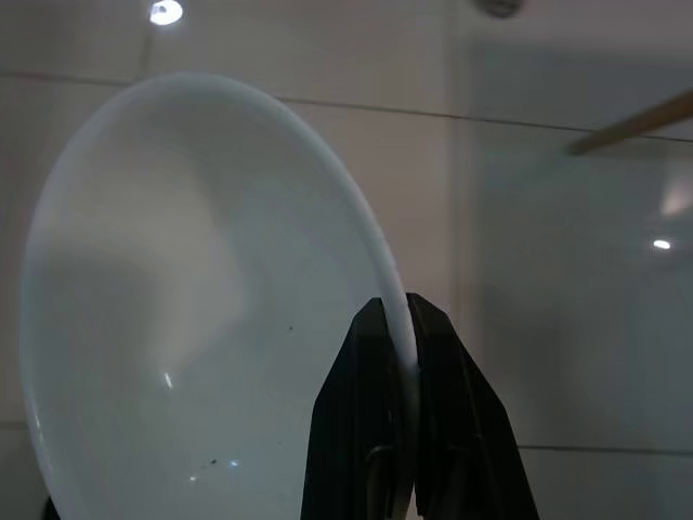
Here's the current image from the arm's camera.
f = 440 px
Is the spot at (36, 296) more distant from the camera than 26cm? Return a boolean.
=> False
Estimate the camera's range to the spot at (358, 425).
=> 6.6cm or so.
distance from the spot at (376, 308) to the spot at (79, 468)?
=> Approximately 12.7cm.
